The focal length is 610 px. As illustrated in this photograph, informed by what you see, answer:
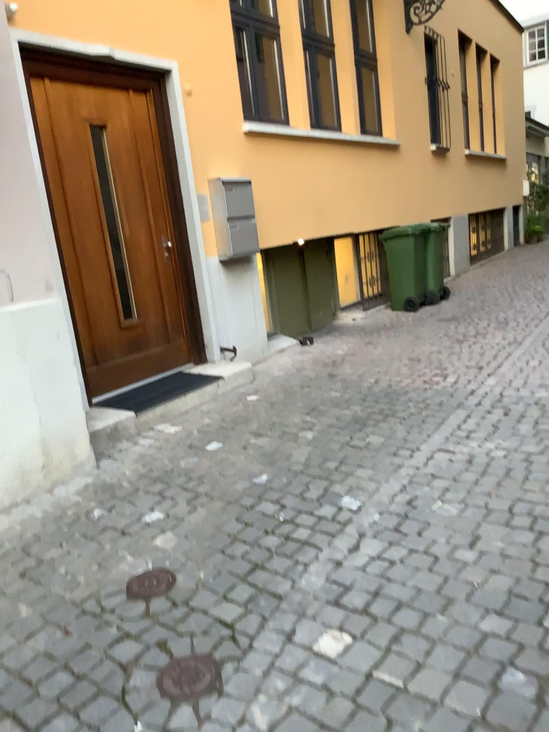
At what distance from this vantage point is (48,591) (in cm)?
231

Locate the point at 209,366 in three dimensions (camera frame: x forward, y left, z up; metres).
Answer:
(4.97, 0.53, -0.07)

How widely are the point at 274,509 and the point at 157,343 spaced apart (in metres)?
2.37

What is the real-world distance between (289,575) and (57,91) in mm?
3441

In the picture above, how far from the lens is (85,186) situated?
4223mm

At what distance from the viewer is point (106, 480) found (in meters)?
3.21

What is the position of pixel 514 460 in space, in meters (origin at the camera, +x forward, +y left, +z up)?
(3.04, -1.21, -0.51)

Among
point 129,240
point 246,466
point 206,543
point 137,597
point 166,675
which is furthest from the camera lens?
point 129,240

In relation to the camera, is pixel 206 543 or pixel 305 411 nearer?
pixel 206 543

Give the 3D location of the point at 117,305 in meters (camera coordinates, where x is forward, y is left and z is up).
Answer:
(4.49, 1.16, 0.39)

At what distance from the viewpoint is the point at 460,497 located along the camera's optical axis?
274 centimetres

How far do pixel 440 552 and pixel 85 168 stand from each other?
3.41 m

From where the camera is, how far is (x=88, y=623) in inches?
82.9

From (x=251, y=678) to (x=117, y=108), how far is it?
3964 mm

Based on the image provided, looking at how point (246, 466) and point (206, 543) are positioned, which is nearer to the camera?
point (206, 543)

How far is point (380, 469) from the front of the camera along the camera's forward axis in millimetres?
3143

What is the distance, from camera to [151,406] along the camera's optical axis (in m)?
4.22

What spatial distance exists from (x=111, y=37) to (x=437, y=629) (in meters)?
4.12

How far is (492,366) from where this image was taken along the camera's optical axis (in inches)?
186

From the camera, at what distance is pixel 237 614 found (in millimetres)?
2102

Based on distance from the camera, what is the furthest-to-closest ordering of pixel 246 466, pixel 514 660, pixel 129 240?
pixel 129 240 → pixel 246 466 → pixel 514 660

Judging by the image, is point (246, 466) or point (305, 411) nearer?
point (246, 466)

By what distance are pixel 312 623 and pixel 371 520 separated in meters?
0.71
